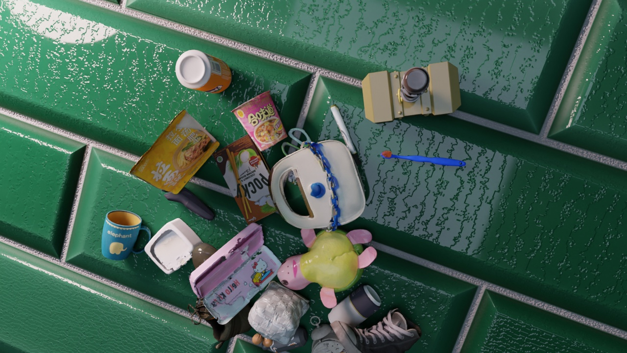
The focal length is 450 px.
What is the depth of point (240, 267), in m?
0.97
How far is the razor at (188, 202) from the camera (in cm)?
107.7
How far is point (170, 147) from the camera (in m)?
0.91
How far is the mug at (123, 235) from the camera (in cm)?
110.2
